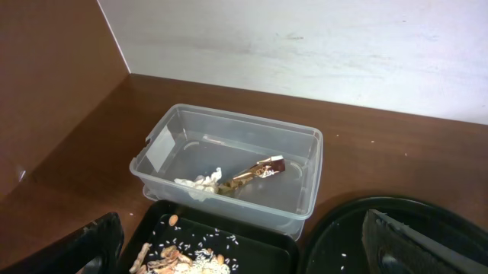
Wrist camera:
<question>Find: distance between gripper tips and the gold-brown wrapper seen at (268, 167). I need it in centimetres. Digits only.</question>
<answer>40.8</answer>
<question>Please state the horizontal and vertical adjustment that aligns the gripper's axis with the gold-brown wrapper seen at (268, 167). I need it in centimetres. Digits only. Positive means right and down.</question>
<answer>[4.9, 20.1]</answer>
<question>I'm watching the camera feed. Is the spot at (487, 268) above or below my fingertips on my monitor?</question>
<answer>below</answer>
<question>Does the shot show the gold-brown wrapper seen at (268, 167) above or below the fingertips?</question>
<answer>above</answer>
